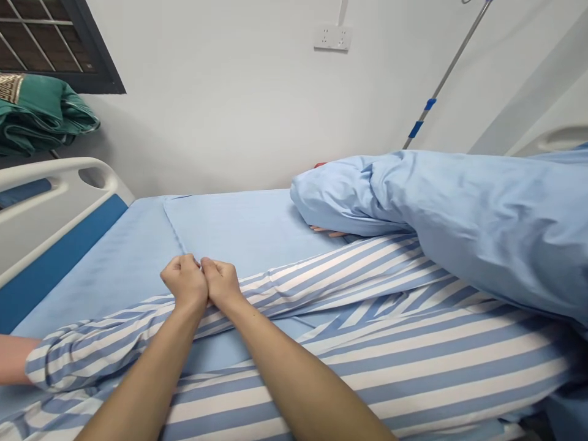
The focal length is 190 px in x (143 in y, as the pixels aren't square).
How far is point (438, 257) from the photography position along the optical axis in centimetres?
38.5

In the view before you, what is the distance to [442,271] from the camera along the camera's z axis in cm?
39.6

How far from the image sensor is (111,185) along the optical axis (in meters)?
0.607

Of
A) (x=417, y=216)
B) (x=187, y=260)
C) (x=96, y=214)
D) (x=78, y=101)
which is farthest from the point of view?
(x=78, y=101)

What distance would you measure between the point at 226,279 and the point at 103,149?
1284 millimetres

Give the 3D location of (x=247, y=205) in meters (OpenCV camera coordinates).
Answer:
(-0.195, -0.083, 0.752)

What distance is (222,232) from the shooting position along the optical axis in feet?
1.921

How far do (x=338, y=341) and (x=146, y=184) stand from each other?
1427 mm

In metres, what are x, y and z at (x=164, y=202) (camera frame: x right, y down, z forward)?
(-0.531, -0.099, 0.712)

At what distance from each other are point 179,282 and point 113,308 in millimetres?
250

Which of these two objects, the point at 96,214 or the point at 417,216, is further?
the point at 96,214

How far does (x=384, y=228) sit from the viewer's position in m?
0.520

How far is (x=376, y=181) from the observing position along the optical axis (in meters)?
0.452

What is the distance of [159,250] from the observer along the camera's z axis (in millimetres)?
489

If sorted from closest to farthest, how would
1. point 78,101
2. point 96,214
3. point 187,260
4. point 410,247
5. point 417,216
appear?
point 187,260, point 417,216, point 410,247, point 96,214, point 78,101

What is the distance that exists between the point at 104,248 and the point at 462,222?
31.83 inches

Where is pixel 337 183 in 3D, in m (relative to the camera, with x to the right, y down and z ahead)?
(0.106, -0.124, 0.499)

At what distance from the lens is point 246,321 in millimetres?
251

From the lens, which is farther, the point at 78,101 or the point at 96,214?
the point at 78,101

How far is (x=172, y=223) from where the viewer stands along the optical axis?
60.0 centimetres

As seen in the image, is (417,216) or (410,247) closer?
(417,216)

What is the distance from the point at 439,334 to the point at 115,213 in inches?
36.59

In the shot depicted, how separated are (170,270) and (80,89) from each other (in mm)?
1180
